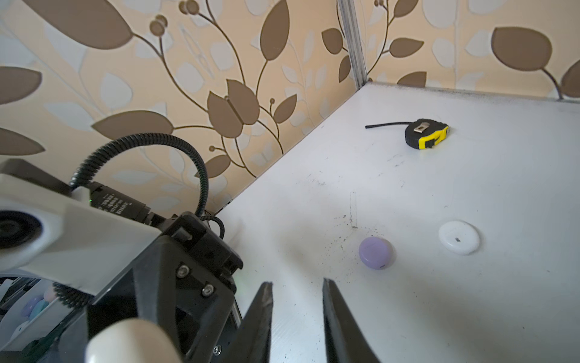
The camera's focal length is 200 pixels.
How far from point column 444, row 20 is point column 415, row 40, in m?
0.083

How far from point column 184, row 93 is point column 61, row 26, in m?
0.217

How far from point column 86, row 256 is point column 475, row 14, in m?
0.718

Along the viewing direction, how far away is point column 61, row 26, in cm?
37.5

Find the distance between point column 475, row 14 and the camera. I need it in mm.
439

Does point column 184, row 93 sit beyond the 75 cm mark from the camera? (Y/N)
N

